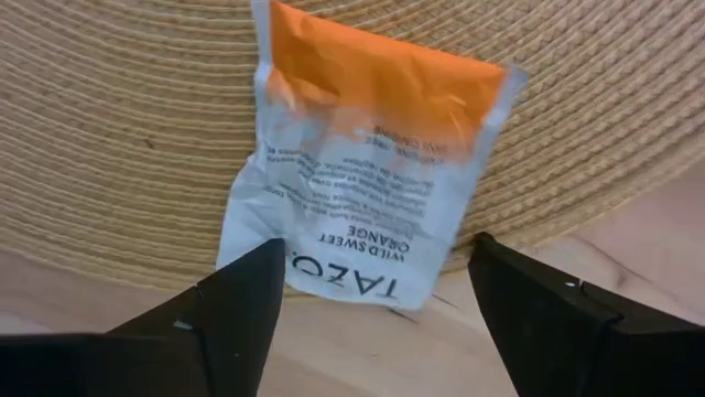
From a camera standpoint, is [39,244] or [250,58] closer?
[250,58]

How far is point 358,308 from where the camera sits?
0.118 meters

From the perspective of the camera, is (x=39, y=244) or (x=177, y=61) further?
(x=39, y=244)

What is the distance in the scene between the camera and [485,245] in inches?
3.88

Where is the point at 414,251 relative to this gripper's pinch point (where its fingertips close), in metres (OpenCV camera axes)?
(0.007, -0.003, -0.008)

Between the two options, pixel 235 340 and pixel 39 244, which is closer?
pixel 235 340

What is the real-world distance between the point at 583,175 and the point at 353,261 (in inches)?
2.66

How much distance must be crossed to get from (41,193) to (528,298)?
0.135 m

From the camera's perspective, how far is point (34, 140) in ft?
0.323

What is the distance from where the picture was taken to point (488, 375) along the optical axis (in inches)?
4.99

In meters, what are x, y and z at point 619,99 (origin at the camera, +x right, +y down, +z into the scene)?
(0.068, -0.024, 0.090)

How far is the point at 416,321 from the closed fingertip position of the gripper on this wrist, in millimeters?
28

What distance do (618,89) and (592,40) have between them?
0.015 metres

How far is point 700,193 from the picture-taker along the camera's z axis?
0.100 metres

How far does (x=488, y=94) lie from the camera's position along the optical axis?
0.085m

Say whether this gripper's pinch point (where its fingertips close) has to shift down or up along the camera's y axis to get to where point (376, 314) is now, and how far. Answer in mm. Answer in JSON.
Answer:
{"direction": "down", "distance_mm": 21}

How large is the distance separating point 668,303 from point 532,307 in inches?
2.91

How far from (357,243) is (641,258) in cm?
8.7

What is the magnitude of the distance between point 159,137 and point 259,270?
4.7 centimetres

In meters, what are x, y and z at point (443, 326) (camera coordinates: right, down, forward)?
(0.031, 0.044, 0.119)

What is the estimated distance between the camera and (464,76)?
0.082 metres

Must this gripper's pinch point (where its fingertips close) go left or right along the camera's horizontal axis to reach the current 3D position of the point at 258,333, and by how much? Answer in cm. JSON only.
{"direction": "left", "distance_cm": 3.2}

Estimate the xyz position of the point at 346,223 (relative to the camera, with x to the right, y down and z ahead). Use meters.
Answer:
(-0.001, 0.007, 0.097)

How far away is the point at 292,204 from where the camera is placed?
98mm

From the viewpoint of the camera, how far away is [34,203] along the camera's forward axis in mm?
106
